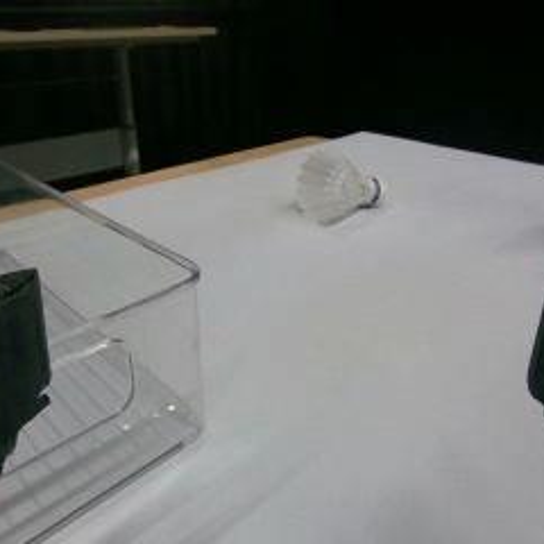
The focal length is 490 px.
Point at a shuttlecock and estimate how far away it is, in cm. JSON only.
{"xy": [336, 191], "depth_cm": 43.7}
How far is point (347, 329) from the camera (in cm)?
28.3
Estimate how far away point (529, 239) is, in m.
0.396
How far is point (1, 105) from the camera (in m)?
1.809
